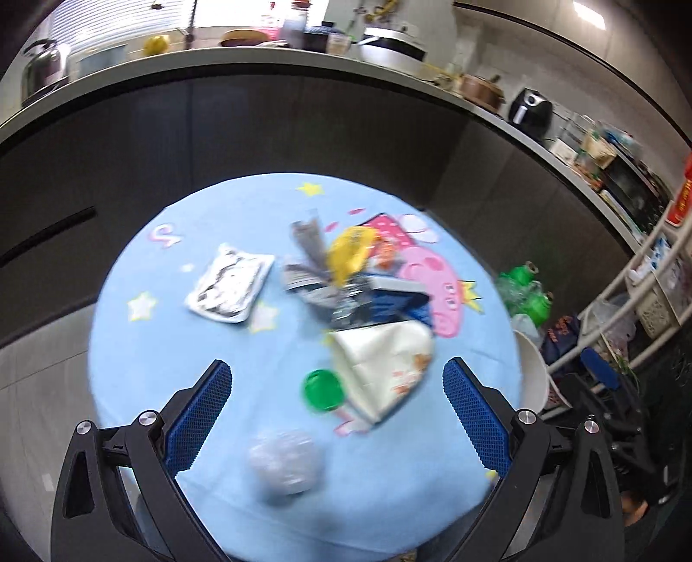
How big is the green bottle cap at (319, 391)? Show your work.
Actual size ≈ 3.4 cm
Endpoints: (305, 399), (339, 382)
Size in pixels = √((339 − 305)² + (399 − 382)²) = 38 px
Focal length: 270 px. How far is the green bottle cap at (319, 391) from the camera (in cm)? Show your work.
Distance = focal length × actual size ÷ size in pixels = 270 × 3.4 ÷ 38 = 24.2 cm
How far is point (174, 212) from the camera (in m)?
0.325
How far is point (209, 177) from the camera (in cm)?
71.0
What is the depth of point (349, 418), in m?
0.218
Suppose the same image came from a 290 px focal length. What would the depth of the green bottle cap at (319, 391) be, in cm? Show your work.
Distance = focal length × actual size ÷ size in pixels = 290 × 3.4 ÷ 38 = 25.9 cm
